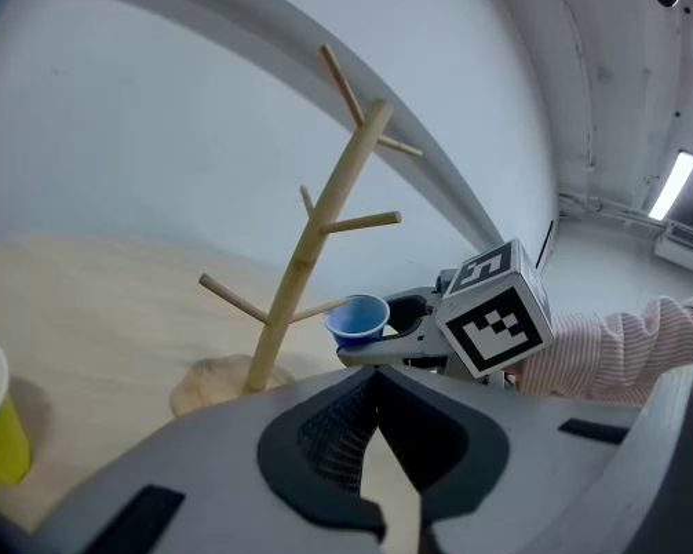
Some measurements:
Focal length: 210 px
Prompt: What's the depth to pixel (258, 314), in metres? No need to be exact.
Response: 0.18 meters.

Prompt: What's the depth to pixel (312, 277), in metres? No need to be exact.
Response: 0.88 meters.

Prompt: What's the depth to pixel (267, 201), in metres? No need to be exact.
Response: 0.68 meters.

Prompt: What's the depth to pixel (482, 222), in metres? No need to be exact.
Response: 1.24 meters.

